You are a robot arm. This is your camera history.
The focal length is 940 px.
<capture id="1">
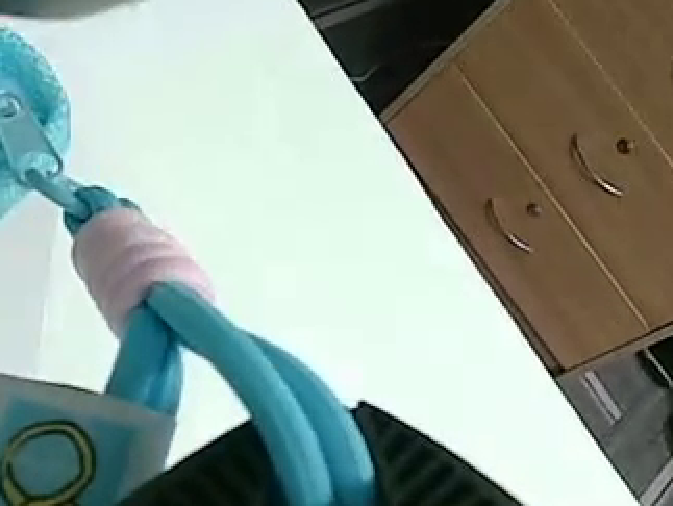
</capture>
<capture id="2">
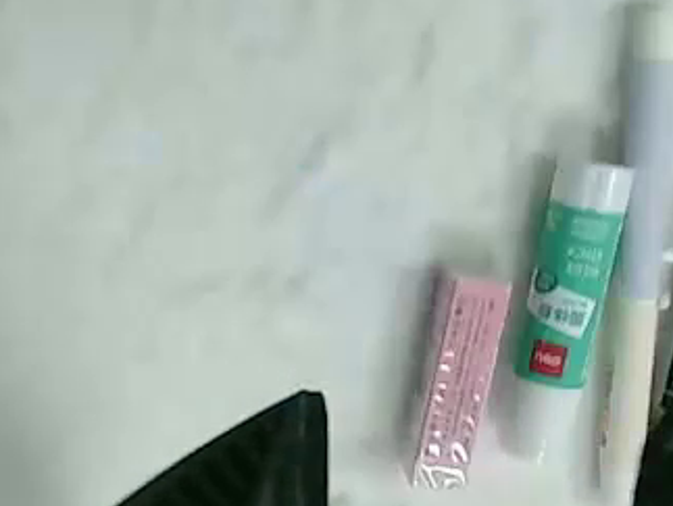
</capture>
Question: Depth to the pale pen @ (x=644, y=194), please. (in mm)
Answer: Approximately 255 mm.

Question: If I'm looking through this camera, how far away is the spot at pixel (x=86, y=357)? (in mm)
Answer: 248 mm, roughly.

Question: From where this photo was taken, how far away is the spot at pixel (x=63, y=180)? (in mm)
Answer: Its depth is about 243 mm.

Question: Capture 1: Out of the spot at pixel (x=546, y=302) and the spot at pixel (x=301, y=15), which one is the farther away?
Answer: The spot at pixel (x=546, y=302) is deeper.

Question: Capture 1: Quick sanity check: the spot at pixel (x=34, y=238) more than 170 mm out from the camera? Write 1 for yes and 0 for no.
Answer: 1

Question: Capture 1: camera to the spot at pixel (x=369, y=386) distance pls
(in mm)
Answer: Approximately 461 mm.

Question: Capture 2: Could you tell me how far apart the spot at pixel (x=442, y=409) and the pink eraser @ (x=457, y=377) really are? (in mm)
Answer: Around 10 mm.

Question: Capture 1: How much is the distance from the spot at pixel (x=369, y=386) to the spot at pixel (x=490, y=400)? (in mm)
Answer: Roughly 77 mm.

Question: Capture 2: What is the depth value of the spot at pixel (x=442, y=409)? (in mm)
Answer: Close to 254 mm.

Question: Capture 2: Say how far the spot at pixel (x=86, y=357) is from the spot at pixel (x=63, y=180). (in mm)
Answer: I get 46 mm.

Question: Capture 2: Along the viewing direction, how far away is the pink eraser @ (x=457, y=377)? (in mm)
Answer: I'd estimate 252 mm.

